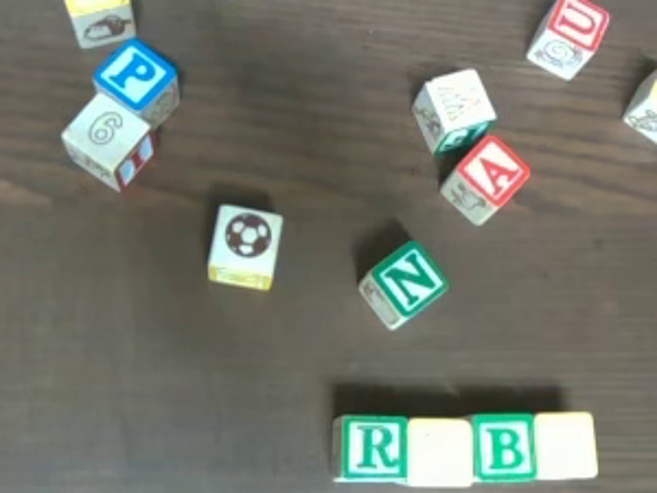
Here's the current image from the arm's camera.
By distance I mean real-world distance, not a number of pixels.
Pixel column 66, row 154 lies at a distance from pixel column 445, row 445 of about 23.3 centimeters.
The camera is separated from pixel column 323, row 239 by 36.8 centimeters.
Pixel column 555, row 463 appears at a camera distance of 32.1 centimeters.
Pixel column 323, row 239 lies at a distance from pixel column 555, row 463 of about 15.6 centimeters.
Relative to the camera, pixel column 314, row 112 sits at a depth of 38.8 centimeters.
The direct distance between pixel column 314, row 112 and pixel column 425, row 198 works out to 7.6 centimeters.
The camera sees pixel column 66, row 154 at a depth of 36.2 centimeters.
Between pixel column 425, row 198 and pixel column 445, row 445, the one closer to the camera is pixel column 445, row 445.
